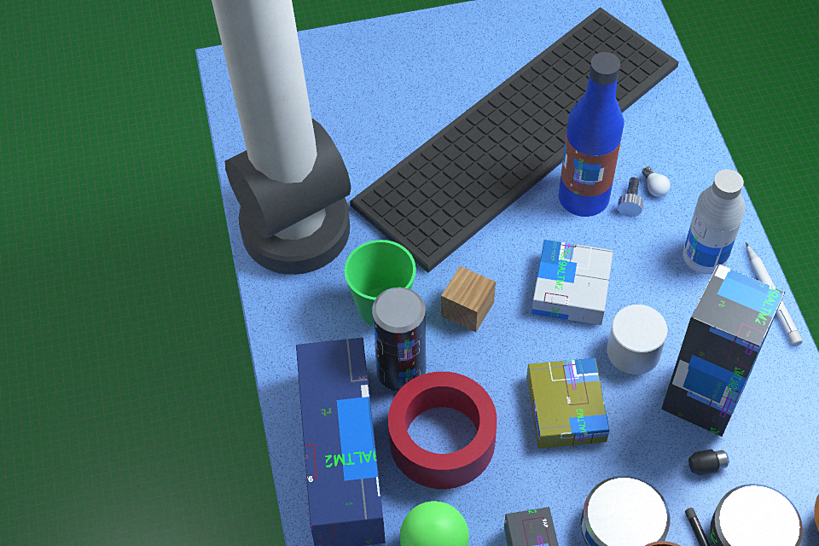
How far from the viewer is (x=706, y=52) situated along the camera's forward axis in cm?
269.5

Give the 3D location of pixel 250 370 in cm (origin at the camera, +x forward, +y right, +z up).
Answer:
(231.7, -27.8, -17.1)

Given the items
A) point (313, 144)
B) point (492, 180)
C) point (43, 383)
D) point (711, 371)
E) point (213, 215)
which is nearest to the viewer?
point (711, 371)

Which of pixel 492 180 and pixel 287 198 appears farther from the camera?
pixel 492 180

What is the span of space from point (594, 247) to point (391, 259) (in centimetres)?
22.7

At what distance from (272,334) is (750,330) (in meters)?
0.52

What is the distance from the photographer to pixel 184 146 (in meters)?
2.59

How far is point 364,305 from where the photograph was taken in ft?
4.63

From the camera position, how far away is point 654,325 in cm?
139.6

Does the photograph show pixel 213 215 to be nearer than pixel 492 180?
No

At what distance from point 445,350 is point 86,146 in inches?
53.93

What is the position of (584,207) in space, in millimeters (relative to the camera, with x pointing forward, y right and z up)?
(1519, 201, 75)

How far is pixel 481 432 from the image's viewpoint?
1.33 m

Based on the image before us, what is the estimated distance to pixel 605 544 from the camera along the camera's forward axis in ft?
4.21

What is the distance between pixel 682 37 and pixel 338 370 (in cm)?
161.0

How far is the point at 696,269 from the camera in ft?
4.88

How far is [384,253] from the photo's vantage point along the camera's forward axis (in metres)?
1.44
